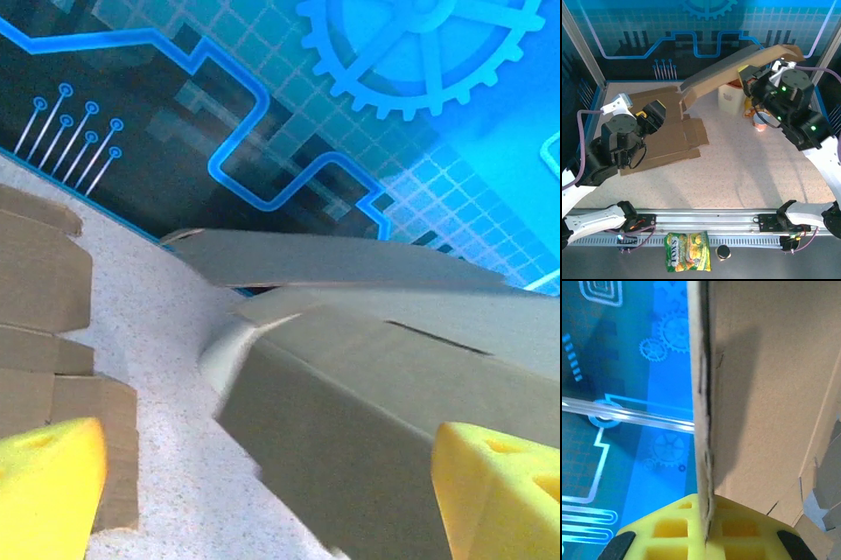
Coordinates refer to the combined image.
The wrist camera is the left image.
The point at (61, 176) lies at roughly 66.0 centimeters from the camera.
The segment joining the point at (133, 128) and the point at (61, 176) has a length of 14.4 centimeters.
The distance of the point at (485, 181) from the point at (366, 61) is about 26.5 centimeters.
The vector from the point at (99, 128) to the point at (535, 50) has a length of 56.6 centimeters.
